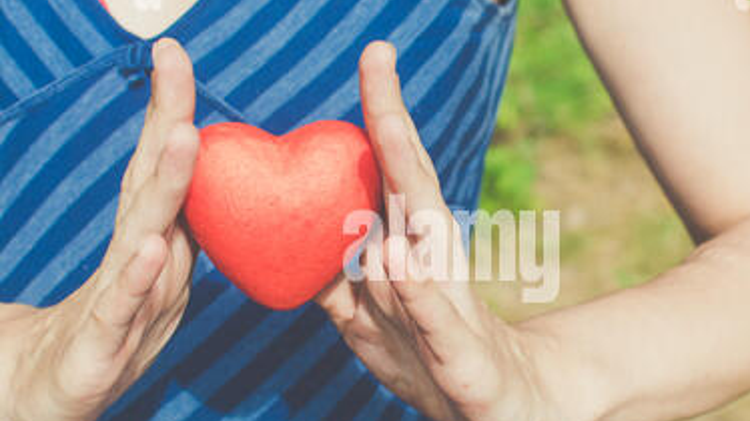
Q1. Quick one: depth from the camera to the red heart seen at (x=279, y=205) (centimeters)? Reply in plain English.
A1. The camera is separated from the red heart seen at (x=279, y=205) by 59.6 cm.

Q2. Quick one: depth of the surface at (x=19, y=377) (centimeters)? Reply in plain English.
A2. The camera is separated from the surface at (x=19, y=377) by 56.2 cm.

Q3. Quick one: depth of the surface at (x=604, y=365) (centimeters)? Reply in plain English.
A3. The camera is separated from the surface at (x=604, y=365) by 58.7 cm.

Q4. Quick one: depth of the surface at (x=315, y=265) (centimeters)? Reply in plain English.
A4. The camera is separated from the surface at (x=315, y=265) by 60.0 cm.

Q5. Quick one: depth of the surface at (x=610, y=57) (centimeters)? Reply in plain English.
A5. The camera is separated from the surface at (x=610, y=57) by 68.0 cm.

